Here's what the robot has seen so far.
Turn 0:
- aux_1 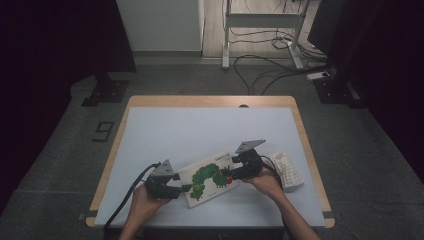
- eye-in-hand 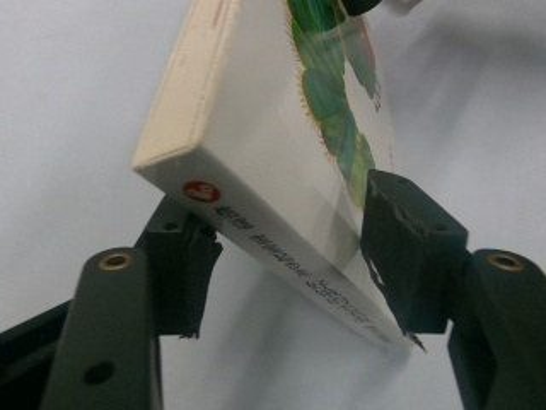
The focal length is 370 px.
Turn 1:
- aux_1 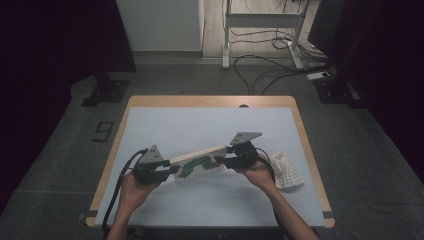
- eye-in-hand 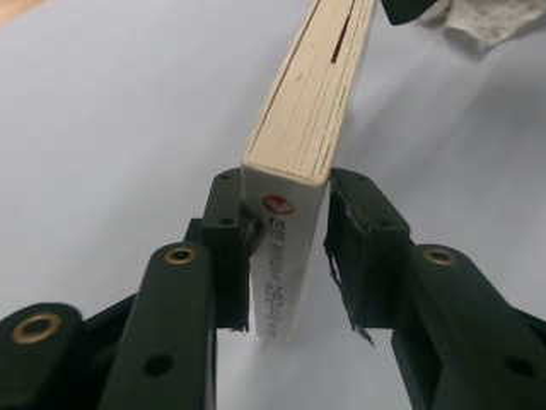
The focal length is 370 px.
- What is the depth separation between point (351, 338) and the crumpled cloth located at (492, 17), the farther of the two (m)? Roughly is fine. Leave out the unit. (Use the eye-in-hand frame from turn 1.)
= 0.13
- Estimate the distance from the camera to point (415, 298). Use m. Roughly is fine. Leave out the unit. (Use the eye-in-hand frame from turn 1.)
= 0.07
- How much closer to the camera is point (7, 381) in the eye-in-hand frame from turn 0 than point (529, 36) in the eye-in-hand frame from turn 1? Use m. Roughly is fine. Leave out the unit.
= 0.26
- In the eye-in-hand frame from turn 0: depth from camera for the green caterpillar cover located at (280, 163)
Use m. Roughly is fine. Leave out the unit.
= 0.09
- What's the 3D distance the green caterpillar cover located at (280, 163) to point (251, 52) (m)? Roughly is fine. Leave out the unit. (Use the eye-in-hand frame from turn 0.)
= 0.03
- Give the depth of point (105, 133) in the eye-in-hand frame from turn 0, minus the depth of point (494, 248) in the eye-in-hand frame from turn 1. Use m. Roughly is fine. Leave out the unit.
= -0.03
